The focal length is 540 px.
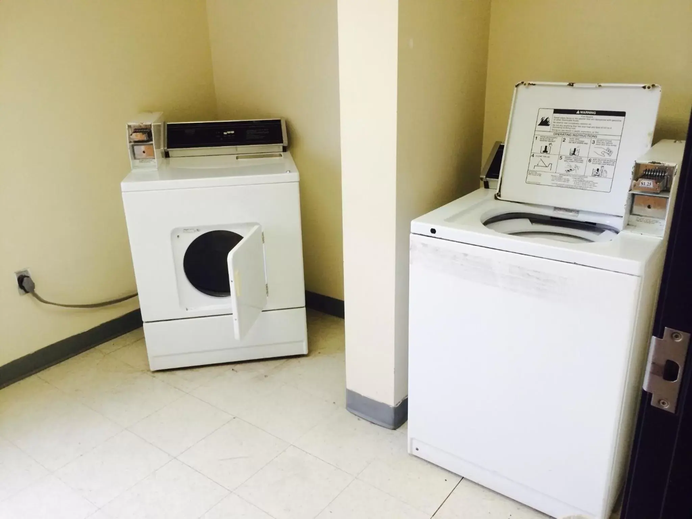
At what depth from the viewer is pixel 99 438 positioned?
1.93 meters

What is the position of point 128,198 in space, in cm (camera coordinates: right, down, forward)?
(-82, -23, 206)

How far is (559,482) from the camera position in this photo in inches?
58.8

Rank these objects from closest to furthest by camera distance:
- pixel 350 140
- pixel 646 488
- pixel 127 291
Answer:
pixel 646 488
pixel 350 140
pixel 127 291

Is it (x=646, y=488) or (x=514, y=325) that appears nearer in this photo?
(x=646, y=488)

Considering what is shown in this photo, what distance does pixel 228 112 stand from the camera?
111 inches

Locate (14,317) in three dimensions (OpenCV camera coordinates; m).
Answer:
(-1.36, 0.24, 2.22)

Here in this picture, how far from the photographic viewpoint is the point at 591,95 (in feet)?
5.49

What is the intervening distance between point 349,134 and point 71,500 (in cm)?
142

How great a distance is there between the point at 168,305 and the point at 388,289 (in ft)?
3.23

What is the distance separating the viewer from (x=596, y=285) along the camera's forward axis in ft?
4.21

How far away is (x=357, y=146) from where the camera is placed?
1.70m

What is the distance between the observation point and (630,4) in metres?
1.68

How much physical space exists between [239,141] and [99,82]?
64 centimetres

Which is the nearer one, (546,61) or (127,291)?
(546,61)

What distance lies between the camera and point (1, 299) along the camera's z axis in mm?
2178

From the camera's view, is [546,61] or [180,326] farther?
[180,326]

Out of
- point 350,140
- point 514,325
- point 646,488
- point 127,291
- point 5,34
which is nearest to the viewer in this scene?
point 646,488

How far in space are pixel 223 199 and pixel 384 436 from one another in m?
1.07

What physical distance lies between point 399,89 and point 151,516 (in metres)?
1.45

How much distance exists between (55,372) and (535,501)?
1956mm

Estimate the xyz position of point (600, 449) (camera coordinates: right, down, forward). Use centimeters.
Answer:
(65, 49, 139)

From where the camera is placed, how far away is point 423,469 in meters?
1.75
